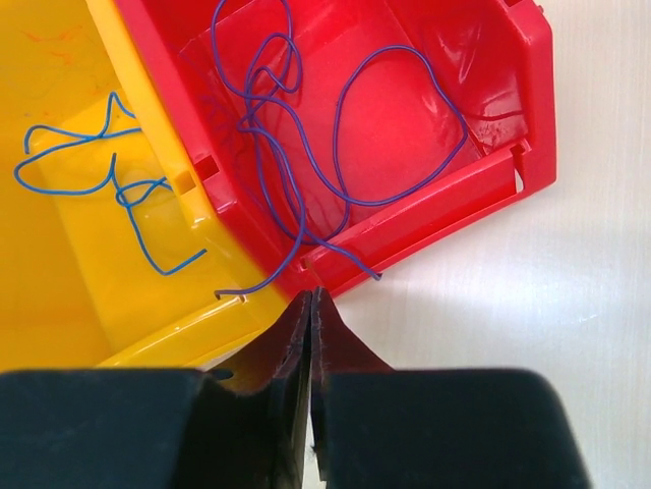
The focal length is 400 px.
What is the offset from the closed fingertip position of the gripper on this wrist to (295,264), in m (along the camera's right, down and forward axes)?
(-0.007, -0.013, 0.009)

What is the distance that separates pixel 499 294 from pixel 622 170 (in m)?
0.08

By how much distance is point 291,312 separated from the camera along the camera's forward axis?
0.388 ft

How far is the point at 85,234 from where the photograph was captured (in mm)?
227

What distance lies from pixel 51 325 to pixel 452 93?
22.5 centimetres

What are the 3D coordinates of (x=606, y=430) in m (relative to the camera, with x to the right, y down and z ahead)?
(0.126, 0.082, 0.179)

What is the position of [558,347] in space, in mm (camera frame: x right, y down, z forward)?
(107, 47, 185)

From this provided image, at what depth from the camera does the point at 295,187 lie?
0.20 meters

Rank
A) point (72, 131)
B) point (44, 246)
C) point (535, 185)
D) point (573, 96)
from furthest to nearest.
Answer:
point (72, 131), point (44, 246), point (573, 96), point (535, 185)

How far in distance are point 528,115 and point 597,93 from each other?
8.1cm

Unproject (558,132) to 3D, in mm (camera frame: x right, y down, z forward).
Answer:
(112, -55, 193)

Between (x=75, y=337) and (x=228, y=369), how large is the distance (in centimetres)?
16.5

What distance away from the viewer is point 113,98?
0.23m

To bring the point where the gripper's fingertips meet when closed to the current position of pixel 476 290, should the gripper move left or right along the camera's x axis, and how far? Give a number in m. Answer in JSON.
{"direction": "right", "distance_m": 0.077}

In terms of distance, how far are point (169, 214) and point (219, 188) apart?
4.02 inches

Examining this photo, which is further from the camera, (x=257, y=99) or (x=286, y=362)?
(x=257, y=99)

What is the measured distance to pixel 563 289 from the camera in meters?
0.19

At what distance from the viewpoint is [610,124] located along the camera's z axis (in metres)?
0.19

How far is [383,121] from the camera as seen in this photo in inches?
8.08

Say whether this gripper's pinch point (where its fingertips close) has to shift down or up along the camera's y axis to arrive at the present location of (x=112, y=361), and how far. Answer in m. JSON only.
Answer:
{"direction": "down", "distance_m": 0.031}

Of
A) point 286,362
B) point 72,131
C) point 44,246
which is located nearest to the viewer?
point 286,362

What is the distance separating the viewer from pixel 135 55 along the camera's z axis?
0.14 m

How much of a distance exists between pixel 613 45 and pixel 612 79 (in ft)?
0.06

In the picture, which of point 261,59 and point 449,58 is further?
point 261,59

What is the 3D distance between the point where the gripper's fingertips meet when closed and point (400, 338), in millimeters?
68

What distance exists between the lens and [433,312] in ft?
0.64

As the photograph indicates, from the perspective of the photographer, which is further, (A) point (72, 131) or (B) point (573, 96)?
(A) point (72, 131)
